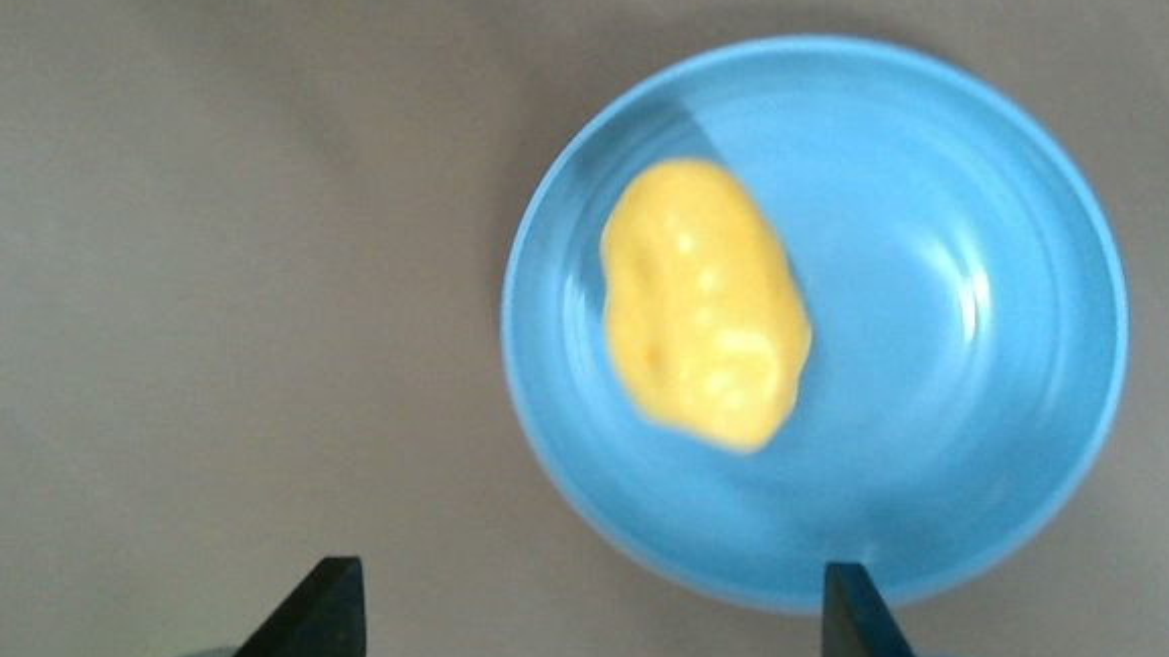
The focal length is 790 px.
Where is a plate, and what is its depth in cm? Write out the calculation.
Location: (951, 245)
Opposite edges: (505, 353), (1125, 291)
Span in pixels = sqrt((1125 - 505)^2 + (353 - 291)^2) = 623 px
Real span: about 19.6 cm
Depth = focal length * real span / span in pixels = 790 * 19.6 / 623 = 24.9 cm
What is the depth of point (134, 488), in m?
0.36
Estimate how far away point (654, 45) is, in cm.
25.4
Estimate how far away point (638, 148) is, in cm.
24.8
